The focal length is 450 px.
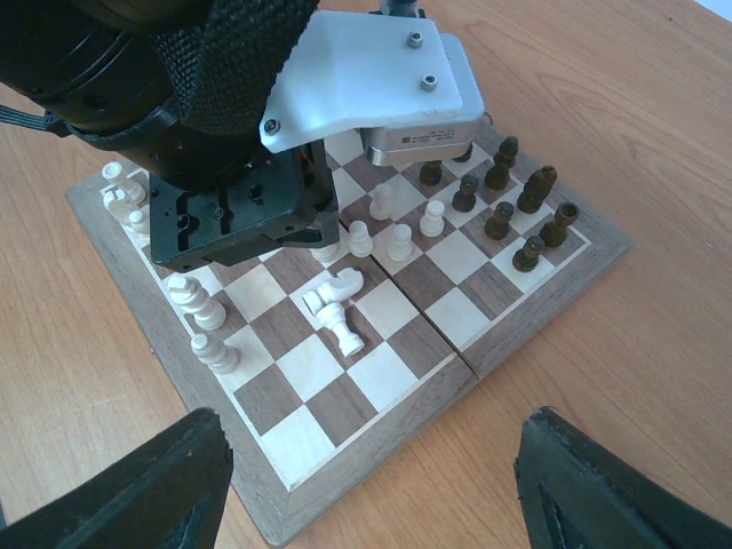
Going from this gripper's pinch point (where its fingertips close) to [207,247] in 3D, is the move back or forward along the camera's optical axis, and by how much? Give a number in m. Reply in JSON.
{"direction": "forward", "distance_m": 0.068}

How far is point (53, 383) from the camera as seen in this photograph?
287mm

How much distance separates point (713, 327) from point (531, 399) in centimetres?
13.6

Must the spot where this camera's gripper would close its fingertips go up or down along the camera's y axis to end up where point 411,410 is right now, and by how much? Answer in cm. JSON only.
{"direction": "down", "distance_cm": 4.3}

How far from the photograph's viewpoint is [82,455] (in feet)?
0.877

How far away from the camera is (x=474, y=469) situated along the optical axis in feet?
0.855

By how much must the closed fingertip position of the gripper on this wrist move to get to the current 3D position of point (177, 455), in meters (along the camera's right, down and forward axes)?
(-0.031, -0.005, -0.026)

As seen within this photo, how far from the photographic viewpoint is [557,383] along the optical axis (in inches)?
11.07

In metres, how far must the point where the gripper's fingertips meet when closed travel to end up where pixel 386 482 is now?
0.185

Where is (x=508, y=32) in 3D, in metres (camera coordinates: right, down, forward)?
(0.136, -0.232, 0.427)

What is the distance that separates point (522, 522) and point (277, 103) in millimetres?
248

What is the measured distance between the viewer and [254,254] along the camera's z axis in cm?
19.1

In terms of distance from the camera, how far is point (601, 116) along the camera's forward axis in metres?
0.378

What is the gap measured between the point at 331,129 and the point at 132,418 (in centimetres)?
23.2

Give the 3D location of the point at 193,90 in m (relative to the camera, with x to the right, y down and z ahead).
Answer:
(-0.046, -0.049, 0.118)

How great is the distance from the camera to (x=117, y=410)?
0.279 m

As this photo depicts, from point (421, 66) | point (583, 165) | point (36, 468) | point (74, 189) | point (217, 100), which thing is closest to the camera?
point (217, 100)

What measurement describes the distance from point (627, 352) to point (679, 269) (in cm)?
8.0

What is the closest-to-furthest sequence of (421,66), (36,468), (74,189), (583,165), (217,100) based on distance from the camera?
(217,100) → (421,66) → (36,468) → (74,189) → (583,165)

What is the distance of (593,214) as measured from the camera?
306 millimetres

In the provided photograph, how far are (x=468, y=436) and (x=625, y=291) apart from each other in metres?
0.151

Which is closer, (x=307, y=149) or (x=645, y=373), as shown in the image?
(x=307, y=149)

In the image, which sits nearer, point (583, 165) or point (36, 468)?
point (36, 468)

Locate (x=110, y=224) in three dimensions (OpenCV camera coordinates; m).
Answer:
(-0.179, -0.034, 0.311)

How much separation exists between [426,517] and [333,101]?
22.4cm

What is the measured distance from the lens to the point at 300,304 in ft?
0.923

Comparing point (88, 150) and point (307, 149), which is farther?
point (88, 150)
